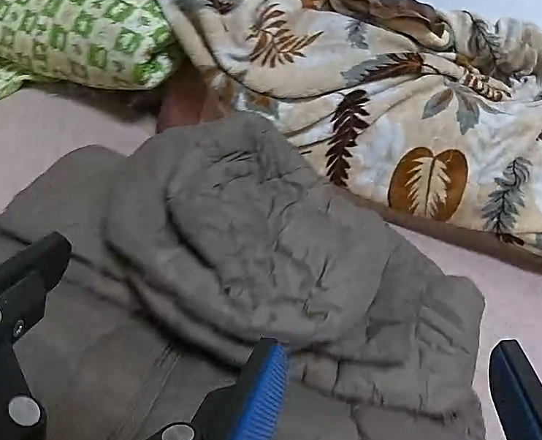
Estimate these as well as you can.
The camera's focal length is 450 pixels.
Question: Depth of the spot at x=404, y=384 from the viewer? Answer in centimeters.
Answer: roughly 33.2 cm

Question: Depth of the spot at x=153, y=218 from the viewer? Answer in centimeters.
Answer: roughly 37.7 cm

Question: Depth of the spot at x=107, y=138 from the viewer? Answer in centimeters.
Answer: roughly 68.8 cm

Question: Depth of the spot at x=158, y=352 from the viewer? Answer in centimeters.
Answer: roughly 33.9 cm

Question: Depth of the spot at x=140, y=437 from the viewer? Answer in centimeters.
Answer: roughly 26.9 cm

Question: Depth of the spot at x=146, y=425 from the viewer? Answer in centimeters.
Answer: roughly 27.9 cm

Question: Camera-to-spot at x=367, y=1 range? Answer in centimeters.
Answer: roughly 70.0 cm

